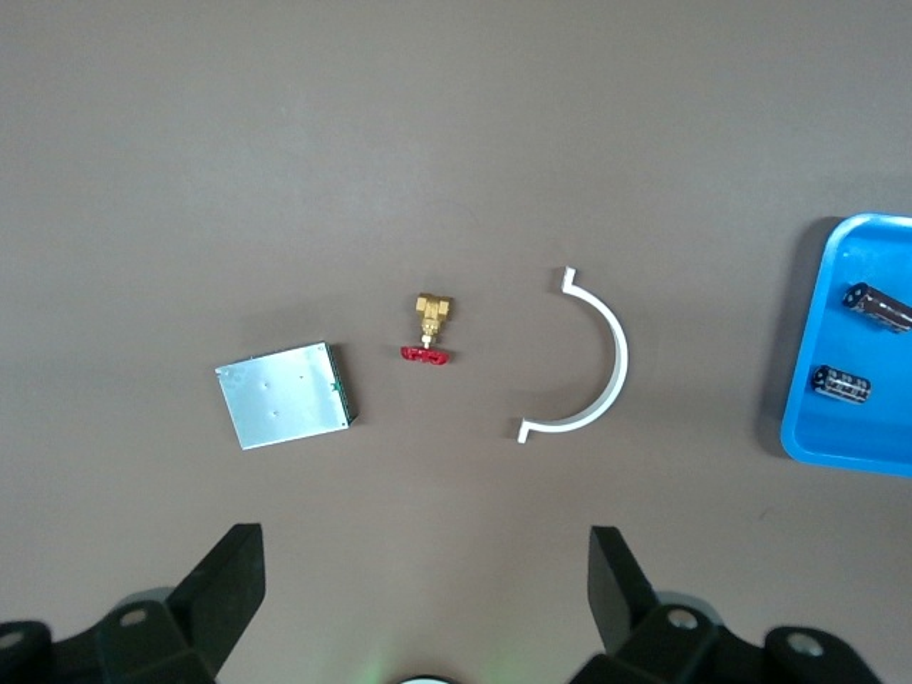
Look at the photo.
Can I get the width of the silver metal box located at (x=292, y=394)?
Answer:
For the silver metal box located at (x=292, y=394), the width is 13.3 centimeters.
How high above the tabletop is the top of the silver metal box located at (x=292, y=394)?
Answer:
Measured up from the tabletop, the highest point of the silver metal box located at (x=292, y=394) is at 3.7 centimeters.
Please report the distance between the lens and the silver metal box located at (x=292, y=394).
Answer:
In camera coordinates, the silver metal box located at (x=292, y=394) has a depth of 60.6 centimeters.
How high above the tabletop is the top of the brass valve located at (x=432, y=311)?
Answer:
The top of the brass valve located at (x=432, y=311) is 2.6 centimeters above the tabletop.
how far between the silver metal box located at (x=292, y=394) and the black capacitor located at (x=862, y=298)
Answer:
The distance separating the silver metal box located at (x=292, y=394) and the black capacitor located at (x=862, y=298) is roughly 60.0 centimeters.
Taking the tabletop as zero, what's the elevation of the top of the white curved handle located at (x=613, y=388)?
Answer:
Measured up from the tabletop, the highest point of the white curved handle located at (x=613, y=388) is at 2.6 centimeters.
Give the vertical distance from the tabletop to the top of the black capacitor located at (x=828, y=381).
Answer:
The top of the black capacitor located at (x=828, y=381) is 2.9 centimeters above the tabletop.
